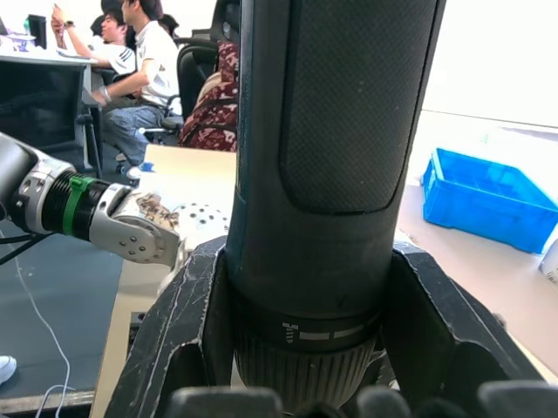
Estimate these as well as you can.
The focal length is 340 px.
Taking depth into account, the point at (296, 359) and the point at (196, 253) are 3.2 centimetres apart.
Seen from the camera, the point at (318, 204) lies at a depth of 6.2 centimetres.
Taking depth into account, the point at (246, 330) and the point at (424, 283) are 4.0 centimetres apart.
